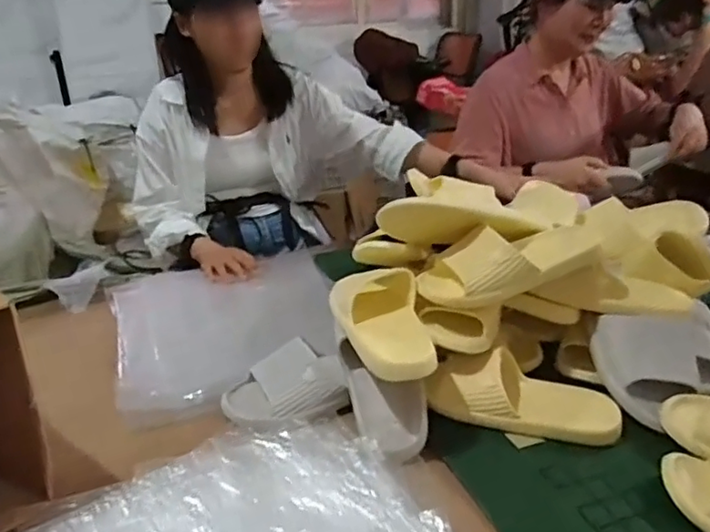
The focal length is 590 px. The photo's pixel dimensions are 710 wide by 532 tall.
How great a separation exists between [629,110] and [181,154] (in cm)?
121.8

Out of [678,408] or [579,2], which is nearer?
[678,408]

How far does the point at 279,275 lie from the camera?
107.6 centimetres

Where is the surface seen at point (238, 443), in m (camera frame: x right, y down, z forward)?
(-0.128, 0.195, 0.654)

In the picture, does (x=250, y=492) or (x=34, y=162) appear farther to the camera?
(x=34, y=162)

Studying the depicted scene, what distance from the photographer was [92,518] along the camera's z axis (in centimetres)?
56.0

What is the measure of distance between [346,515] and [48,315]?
69.9cm

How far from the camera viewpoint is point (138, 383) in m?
0.814

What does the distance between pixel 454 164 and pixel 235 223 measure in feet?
1.719

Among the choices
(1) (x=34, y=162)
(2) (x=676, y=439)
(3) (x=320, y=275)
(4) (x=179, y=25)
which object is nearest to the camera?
(2) (x=676, y=439)

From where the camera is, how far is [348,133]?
129.5cm

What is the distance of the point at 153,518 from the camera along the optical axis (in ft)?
1.871

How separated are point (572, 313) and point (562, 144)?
0.860 m

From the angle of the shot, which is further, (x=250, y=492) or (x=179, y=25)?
(x=179, y=25)

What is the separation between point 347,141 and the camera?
1.305 meters

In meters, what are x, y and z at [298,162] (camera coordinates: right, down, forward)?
(-0.134, -0.244, 1.404)

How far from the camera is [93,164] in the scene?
2.505 m

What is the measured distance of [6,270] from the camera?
42.12 inches

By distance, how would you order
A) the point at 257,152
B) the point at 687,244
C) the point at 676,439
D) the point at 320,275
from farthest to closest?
the point at 257,152 → the point at 320,275 → the point at 687,244 → the point at 676,439

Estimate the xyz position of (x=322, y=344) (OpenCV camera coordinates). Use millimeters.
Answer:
(-47, 114, 856)

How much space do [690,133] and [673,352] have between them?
2.832 feet

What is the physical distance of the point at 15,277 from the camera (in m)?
1.094

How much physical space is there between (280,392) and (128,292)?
0.432 m
